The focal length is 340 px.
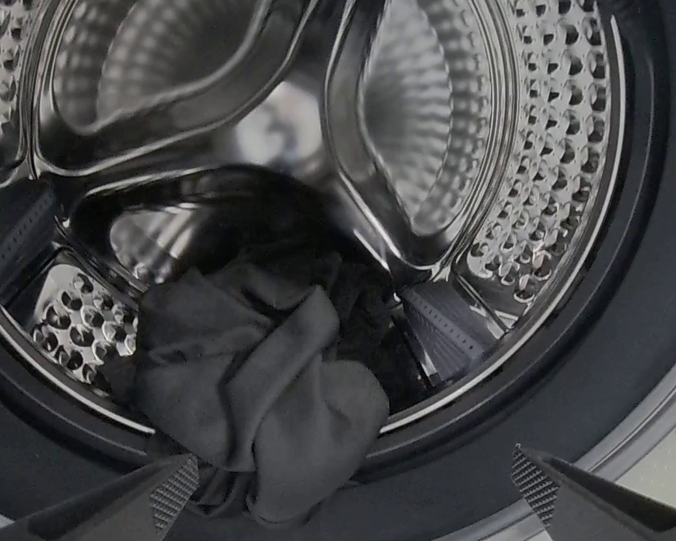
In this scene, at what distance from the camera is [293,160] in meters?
0.29

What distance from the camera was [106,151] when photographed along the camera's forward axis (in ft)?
0.89

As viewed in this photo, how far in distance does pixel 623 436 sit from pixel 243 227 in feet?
1.13

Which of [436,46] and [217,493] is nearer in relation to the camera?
[217,493]

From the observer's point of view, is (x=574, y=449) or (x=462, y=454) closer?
(x=574, y=449)

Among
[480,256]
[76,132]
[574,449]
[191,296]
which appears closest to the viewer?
[574,449]

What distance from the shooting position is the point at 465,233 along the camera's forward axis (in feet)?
1.31

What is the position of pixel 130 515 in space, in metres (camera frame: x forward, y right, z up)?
(0.063, -0.052, -0.060)

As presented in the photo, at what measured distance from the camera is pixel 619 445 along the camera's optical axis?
11.1 cm

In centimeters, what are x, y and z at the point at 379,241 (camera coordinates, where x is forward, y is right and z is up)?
(36.9, 4.6, 3.2)

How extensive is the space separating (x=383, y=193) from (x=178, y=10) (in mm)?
264

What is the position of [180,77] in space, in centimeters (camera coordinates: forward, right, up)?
(25.4, -13.6, 16.8)

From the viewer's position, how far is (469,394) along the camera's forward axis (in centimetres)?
18.1

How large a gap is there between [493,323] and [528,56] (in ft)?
0.88

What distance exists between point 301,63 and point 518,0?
0.21m

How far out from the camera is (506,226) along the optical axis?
34.1 centimetres

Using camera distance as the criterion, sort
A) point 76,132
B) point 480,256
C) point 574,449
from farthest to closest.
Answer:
point 480,256 > point 76,132 > point 574,449

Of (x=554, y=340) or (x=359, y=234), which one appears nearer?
(x=554, y=340)

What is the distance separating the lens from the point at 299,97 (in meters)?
0.26

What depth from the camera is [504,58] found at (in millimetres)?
301

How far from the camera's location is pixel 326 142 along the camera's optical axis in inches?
11.32

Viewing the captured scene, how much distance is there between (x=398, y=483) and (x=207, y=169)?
0.28m

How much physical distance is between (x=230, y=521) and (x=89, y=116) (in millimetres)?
351
